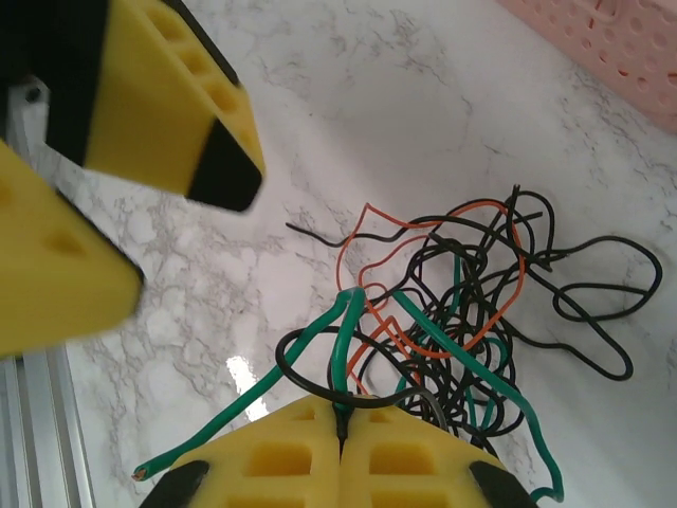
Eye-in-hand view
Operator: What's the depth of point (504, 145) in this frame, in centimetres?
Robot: 27.0 cm
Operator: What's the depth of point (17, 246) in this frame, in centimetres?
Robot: 6.2 cm
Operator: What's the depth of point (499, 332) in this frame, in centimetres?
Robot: 22.6 cm
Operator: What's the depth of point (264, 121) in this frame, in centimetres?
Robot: 34.7 cm
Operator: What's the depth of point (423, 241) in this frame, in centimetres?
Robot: 26.3 cm
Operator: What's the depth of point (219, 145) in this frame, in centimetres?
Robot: 11.6 cm
